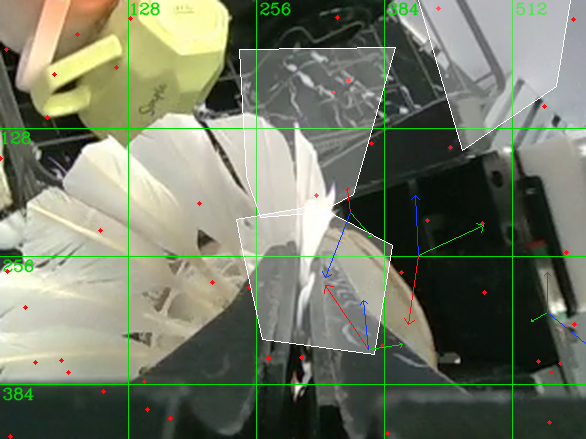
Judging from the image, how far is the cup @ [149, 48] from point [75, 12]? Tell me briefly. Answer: Approximately 6.2 centimetres.
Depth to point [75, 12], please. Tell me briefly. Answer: 46.3 centimetres, roughly.
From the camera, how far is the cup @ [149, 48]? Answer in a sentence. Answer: I'd estimate 44.2 centimetres.
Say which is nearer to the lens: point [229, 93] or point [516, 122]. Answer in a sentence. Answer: The closer one is point [229, 93].
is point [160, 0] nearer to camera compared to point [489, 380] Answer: no
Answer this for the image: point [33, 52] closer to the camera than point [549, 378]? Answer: no
